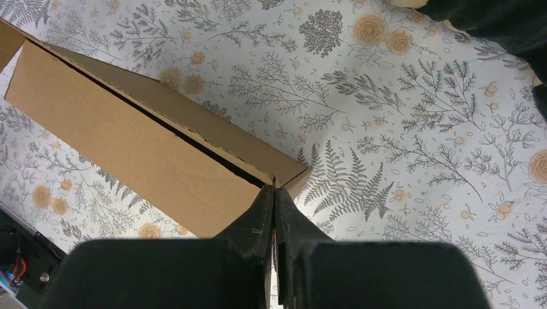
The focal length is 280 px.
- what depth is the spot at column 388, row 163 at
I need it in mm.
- Approximately 351 mm.
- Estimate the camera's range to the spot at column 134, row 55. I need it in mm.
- It's about 427 mm away.
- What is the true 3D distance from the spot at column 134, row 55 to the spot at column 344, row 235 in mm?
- Approximately 409 mm.
